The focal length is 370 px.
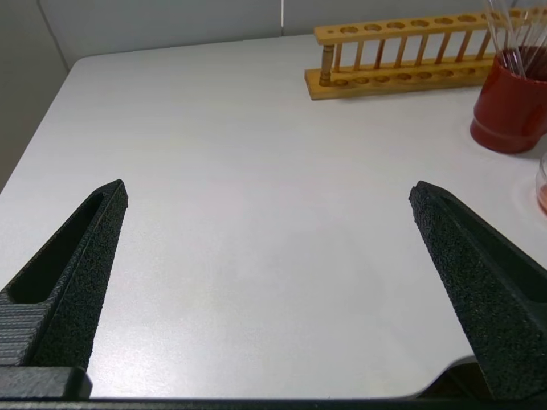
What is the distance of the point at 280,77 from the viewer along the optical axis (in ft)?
1.795

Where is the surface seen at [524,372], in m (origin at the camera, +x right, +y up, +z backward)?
(0.050, -0.033, -0.078)

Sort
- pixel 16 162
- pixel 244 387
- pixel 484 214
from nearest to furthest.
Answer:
pixel 244 387
pixel 484 214
pixel 16 162

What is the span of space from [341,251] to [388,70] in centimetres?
30.3

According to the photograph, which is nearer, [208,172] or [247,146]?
[208,172]

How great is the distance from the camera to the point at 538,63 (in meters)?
0.407

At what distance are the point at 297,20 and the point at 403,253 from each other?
1.623ft

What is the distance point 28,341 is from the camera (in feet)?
0.213

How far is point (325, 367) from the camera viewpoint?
0.276 meters

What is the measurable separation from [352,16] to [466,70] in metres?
0.245

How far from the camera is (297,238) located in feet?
1.161

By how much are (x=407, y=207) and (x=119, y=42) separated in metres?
0.575

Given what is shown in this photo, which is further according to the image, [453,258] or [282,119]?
[282,119]

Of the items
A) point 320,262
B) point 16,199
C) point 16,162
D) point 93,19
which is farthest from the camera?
point 16,162

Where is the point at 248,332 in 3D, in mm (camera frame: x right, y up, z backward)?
(-20, -102, -293)

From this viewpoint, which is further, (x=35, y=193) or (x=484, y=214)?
(x=35, y=193)

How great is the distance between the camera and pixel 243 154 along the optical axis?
43.8cm

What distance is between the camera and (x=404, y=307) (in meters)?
0.307

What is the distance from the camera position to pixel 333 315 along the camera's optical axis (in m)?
0.303

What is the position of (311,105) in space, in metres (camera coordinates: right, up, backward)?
(0.049, 0.134, -0.498)

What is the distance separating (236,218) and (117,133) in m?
0.226

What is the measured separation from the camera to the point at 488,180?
400 mm

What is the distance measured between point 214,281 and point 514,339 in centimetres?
26.7
